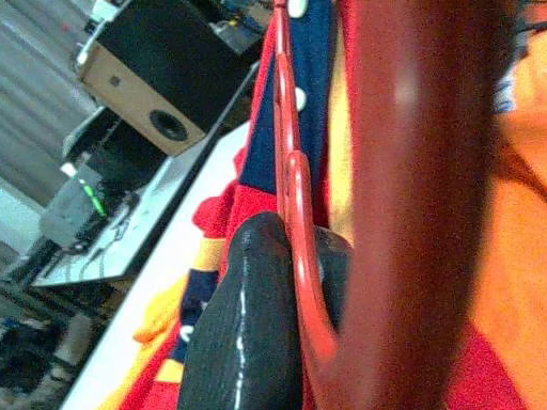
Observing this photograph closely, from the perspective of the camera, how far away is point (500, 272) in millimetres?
182

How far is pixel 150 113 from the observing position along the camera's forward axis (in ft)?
3.68

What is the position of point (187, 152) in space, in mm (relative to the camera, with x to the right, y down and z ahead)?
(-230, -140, 1136)

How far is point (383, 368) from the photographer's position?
54 millimetres

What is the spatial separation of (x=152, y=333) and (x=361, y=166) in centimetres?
50.8

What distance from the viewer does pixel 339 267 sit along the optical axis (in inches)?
2.66

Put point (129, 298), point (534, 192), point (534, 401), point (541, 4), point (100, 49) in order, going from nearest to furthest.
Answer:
1. point (534, 401)
2. point (534, 192)
3. point (541, 4)
4. point (129, 298)
5. point (100, 49)

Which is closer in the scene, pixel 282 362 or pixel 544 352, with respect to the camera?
pixel 282 362

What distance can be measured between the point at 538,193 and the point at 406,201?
17.3 centimetres

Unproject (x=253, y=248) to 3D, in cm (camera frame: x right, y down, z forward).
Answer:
(-0.3, 0.7, 7.2)

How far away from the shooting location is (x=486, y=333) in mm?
171

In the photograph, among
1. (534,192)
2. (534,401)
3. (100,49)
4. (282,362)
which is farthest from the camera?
(100,49)

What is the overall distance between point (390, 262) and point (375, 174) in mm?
11

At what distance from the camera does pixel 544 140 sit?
193 millimetres

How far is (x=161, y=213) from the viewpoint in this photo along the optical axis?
0.94 meters

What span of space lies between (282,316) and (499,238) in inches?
6.29

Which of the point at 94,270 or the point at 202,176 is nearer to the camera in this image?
the point at 202,176

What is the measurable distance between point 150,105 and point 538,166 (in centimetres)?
102.5

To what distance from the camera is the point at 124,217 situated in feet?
3.97

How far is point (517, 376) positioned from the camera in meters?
0.16

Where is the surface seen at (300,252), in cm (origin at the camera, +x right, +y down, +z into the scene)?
(0.4, 0.7, 6.8)

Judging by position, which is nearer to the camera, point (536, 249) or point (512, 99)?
point (536, 249)
